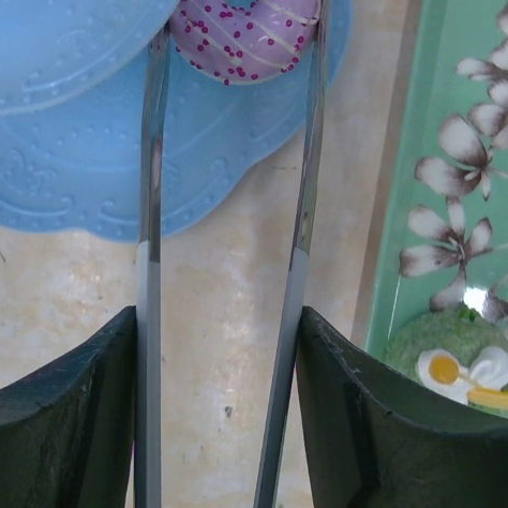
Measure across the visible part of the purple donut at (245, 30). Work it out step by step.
Real span: about 5.0 cm
Edges: (175, 39), (312, 39)
Span in the image = 312 - 175 = 137 px
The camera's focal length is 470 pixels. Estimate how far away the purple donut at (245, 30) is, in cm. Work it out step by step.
Distance = focal length * real span / span in the image = 470 * 5.0 / 137 = 17.2 cm
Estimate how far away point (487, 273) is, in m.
0.207
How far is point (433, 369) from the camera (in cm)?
18.2
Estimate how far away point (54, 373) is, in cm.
9.2
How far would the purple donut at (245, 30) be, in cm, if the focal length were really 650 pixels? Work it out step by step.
Distance = focal length * real span / span in the image = 650 * 5.0 / 137 = 23.7 cm
